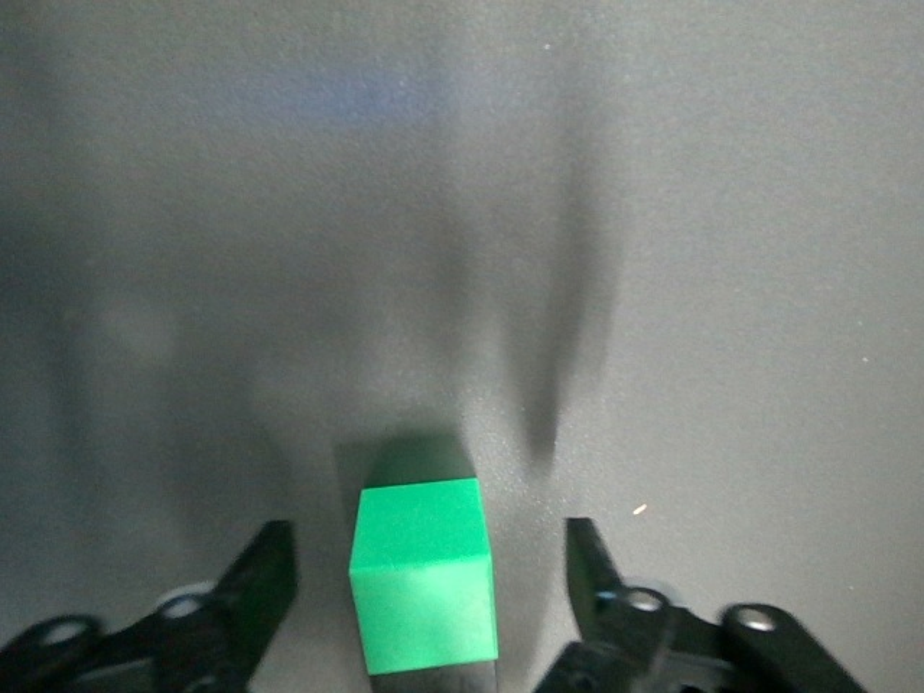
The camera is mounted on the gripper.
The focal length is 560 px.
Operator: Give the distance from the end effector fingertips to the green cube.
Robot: 31 millimeters
